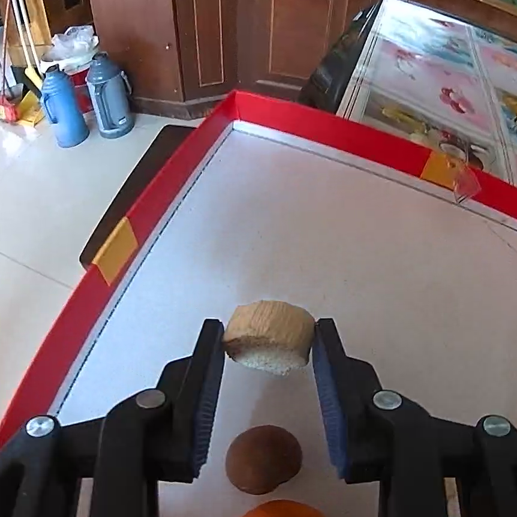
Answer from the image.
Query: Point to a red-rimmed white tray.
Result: column 162, row 197
